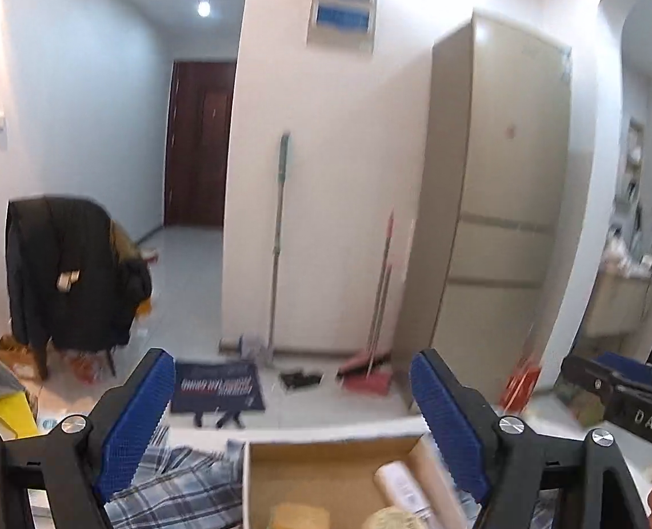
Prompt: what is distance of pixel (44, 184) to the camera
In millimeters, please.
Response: Close to 1618 millimeters.

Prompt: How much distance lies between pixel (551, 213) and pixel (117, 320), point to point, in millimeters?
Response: It comes to 1876 millimeters.

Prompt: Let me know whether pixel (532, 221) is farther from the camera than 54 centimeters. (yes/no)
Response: Yes

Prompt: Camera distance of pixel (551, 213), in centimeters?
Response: I'd say 125.7 centimeters.

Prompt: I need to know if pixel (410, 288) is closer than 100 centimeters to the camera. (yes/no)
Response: No

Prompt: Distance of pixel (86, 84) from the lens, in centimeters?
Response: Maybe 185.8 centimeters.

